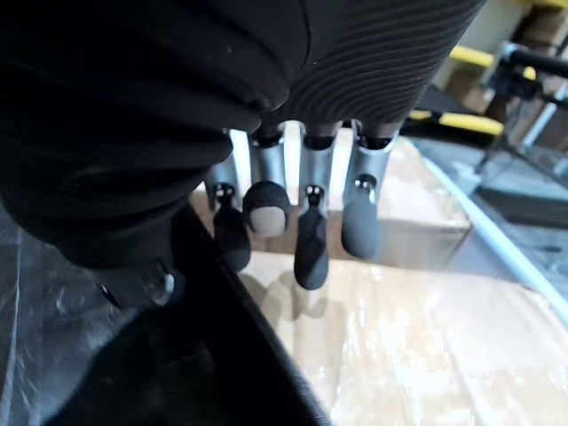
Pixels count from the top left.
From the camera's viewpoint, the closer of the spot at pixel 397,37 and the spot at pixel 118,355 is the spot at pixel 397,37.
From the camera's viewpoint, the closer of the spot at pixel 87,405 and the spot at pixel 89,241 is the spot at pixel 89,241.
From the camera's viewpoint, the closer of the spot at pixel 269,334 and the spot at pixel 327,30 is the spot at pixel 327,30.
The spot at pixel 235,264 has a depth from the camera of 10.5 cm.
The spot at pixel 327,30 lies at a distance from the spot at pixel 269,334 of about 7.8 cm.
